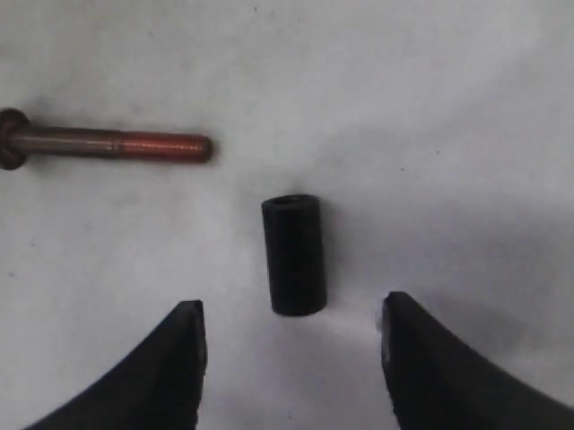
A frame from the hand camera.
Q1. Tell me: the empty sleeve at 294,254 or the point at 5,14, which is nearer the camera?
A1. The empty sleeve at 294,254.

Q2. Looking at this photo, what's the depth of the point at 22,334? Use cm. No need to be exact. Spell it out.
A2. Sixteen centimetres.

Q3. What's the distance from my viewpoint to the point at 223,14? Use cm. No need to be exact. Spell it out.
A3. Thirteen centimetres.

